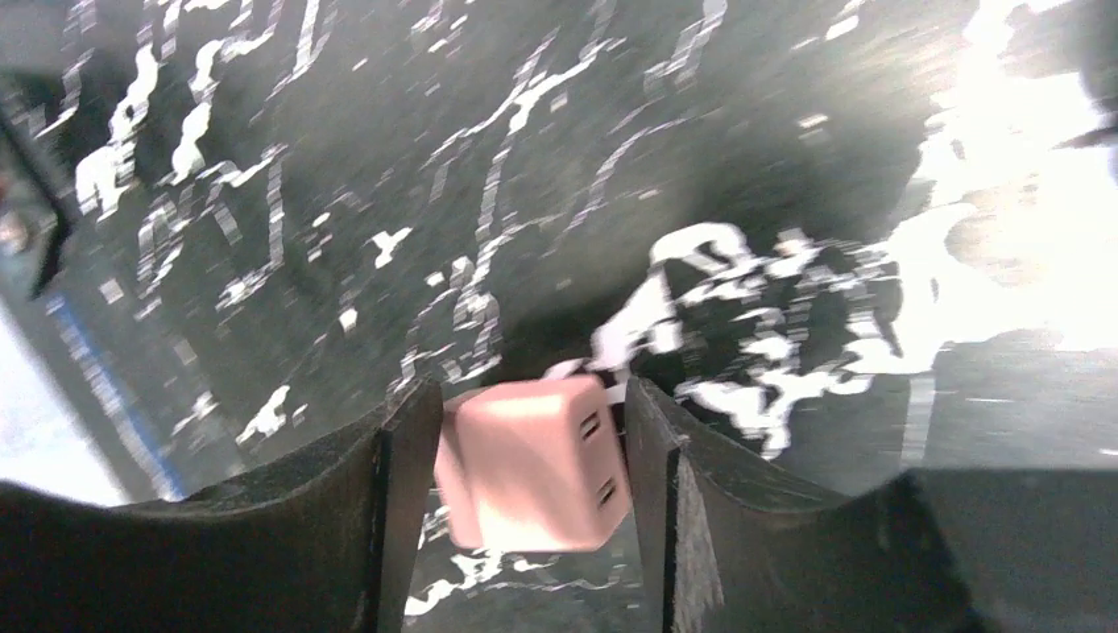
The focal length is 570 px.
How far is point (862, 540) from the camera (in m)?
0.04
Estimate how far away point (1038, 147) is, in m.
0.10
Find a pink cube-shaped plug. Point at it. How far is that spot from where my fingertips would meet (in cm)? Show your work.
Where the fingertips would meet: pixel (529, 390), depth ≈ 14.9 cm
Pink cube-shaped plug: pixel (534, 463), depth ≈ 14.1 cm
Ahead = object depth - fingertip depth = 14.1 - 14.9 = -0.8 cm
Right of the fingertips ≈ 0.2 cm
Down from the fingertips ≈ 1.7 cm
Straight-line distance = √(ahead² + right² + down²) = √((-0.8)² + 0.2² + 1.7²) = 1.9 cm
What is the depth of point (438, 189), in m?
0.17
